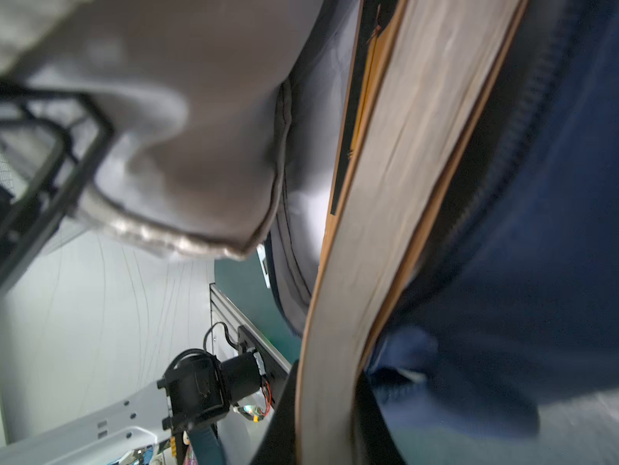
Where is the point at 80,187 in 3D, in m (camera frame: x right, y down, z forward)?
(-0.082, -0.015, 0.094)

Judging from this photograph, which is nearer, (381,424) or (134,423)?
(381,424)

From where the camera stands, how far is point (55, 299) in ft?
1.69

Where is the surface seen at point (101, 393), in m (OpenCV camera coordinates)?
(-0.493, 0.355, 0.629)

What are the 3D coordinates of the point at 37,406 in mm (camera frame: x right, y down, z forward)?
(-572, 340, 560)

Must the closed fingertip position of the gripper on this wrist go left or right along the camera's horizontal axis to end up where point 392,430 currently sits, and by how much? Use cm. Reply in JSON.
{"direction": "right", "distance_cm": 7.0}

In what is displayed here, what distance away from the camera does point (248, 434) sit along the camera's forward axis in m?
0.51

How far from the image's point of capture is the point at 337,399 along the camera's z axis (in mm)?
67

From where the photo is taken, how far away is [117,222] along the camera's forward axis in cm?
10.8

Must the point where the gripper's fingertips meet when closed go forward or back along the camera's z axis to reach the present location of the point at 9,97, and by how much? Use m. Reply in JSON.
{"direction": "back", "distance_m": 0.021}

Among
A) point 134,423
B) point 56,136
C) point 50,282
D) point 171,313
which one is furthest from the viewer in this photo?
point 171,313

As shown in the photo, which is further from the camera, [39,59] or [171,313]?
[171,313]

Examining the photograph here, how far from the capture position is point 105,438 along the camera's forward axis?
12.52 inches

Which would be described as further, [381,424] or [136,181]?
[136,181]

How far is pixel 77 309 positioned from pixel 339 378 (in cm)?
68.4

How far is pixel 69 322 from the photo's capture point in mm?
542

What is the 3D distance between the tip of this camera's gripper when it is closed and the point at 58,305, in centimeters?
66.0

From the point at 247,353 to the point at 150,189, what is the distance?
0.40 metres

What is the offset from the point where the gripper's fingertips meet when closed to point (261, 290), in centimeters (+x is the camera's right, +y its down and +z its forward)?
(-8.1, 3.9, 33.7)

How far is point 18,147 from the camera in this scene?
82mm

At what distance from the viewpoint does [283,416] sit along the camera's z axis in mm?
68

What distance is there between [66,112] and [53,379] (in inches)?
29.19

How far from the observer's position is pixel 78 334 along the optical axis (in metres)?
0.56

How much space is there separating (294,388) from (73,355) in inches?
28.72

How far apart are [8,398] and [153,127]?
0.77 metres

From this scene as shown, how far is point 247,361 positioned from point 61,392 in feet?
1.56

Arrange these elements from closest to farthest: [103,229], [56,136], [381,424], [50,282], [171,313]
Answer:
[381,424]
[56,136]
[103,229]
[50,282]
[171,313]
